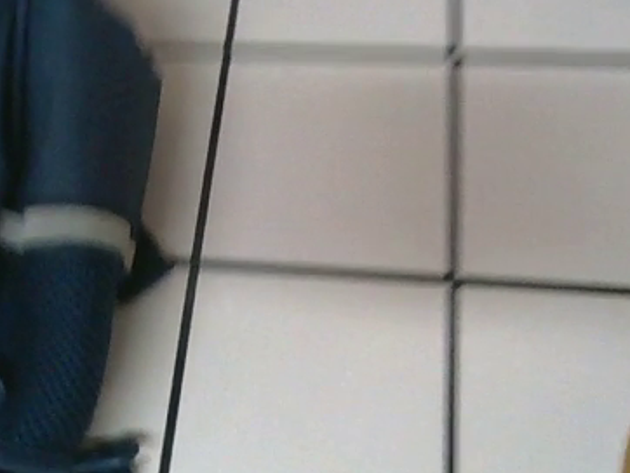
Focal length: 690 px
[request] How far back from the lens is the spot at pixel (406,249)? (Unit: mm) Tell me briefly.
[reply] The depth of the spot at pixel (406,249) is 269 mm.
[request] In terms of depth, which comes first from the camera: the spot at pixel (388,66) or the spot at pixel (561,386)? Answer in a sentence.
[reply] Between the spot at pixel (388,66) and the spot at pixel (561,386), the lens is nearest to the spot at pixel (561,386).
[request] What depth would a depth sensor at the camera report for the spot at pixel (354,93)? (Unit: mm) Answer in a sentence.
[reply] The image puts the spot at pixel (354,93) at a depth of 294 mm.
[request] Along the viewing direction, how far away is the spot at pixel (67,96)? (Unit: mm) Answer in a sentence.
[reply] The spot at pixel (67,96) has a depth from the camera of 230 mm.
